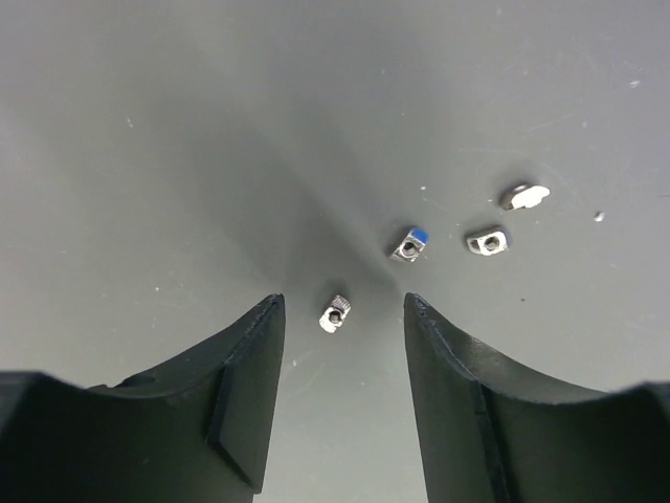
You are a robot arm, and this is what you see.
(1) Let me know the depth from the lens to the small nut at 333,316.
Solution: 16.0 cm
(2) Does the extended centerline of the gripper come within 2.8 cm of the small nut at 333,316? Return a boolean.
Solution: true
